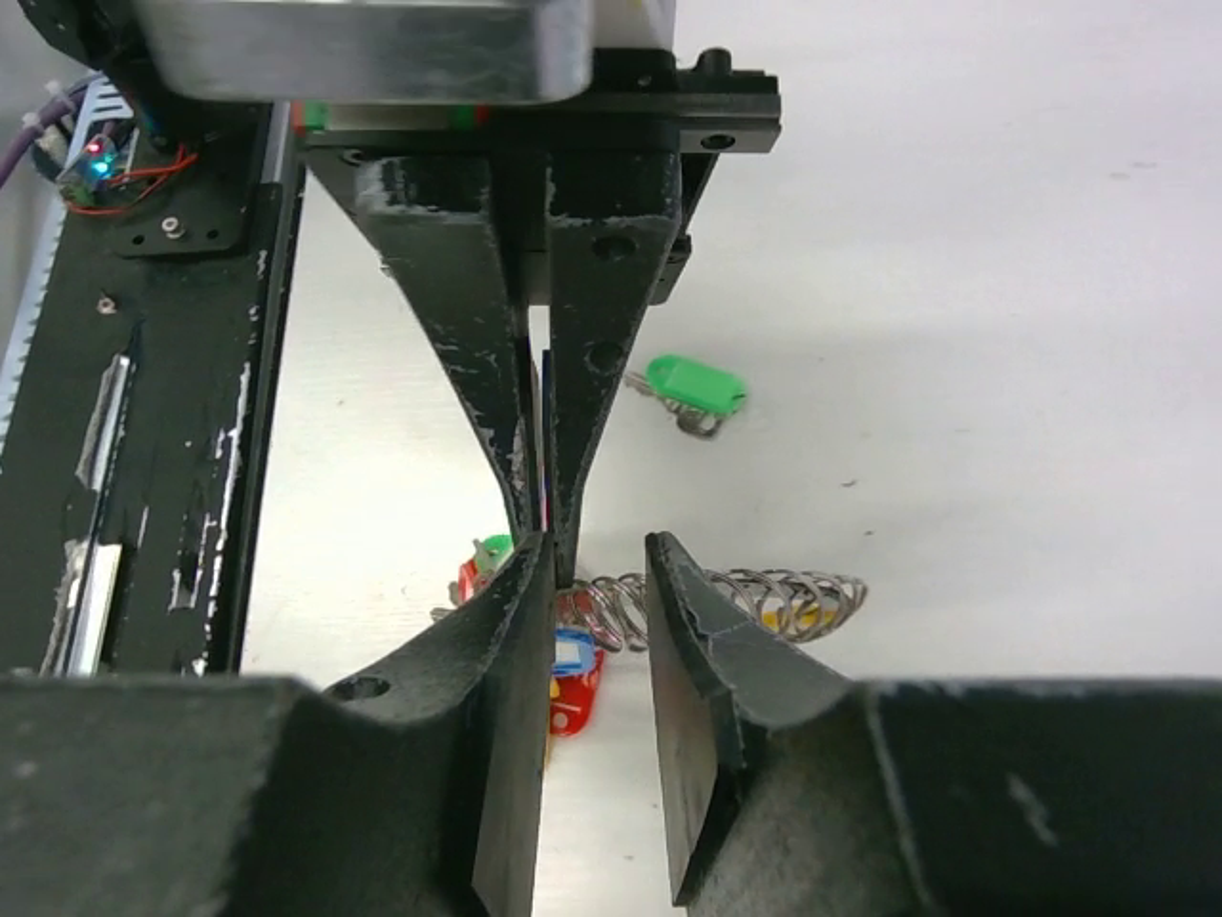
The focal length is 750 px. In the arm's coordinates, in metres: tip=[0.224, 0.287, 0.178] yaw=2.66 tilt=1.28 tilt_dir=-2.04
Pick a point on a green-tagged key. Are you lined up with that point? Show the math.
Green-tagged key: at (697, 392)
Spot straight below the gripper: (616, 662)
Error right in the picture ~ 0.039 m
Error up in the picture ~ 0.123 m
Picture right, in the arm's axes = (cos(yaw), sin(yaw)) = (cos(2.66), sin(2.66)) = (-0.886, 0.463)
Picture up, in the arm's axes = (-sin(yaw), cos(yaw)) = (-0.463, -0.886)
Move = error right * picture right + error up * picture up = 0.039 * (-0.886, 0.463) + 0.123 * (-0.463, -0.886) = (-0.092, -0.091) m
New position = tip + move = (0.224, 0.287) + (-0.092, -0.091) = (0.132, 0.196) m
Distance to move = sqrt((-0.092)**2 + (-0.091)**2) = 0.129 m
Lined up (within 0.02 m)? 0.129 >= 0.02, so no
